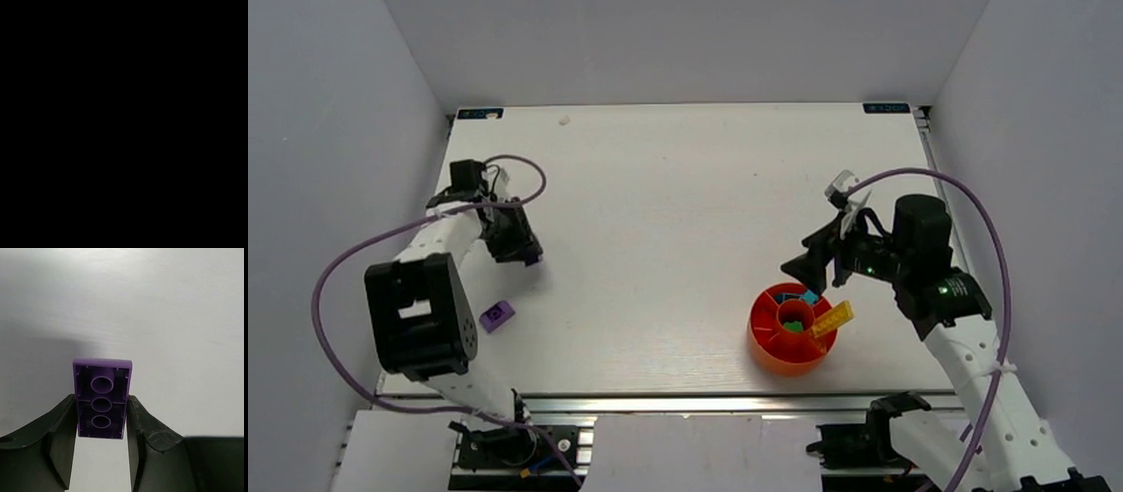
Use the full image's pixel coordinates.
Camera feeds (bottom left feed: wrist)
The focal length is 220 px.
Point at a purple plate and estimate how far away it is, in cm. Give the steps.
Pixel: (102, 397)
Endpoints: (75, 397), (127, 399)
Size in pixels = √((127 − 75)² + (399 − 397)²) = 52 px
Physical size ≈ 3.1 cm
Distance from the camera = focal length × physical size / size in pixels = 220 × 3.1 / 52 = 13.1 cm
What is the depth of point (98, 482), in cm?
26.9
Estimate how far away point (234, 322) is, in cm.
20.7
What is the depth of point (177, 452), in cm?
4.2
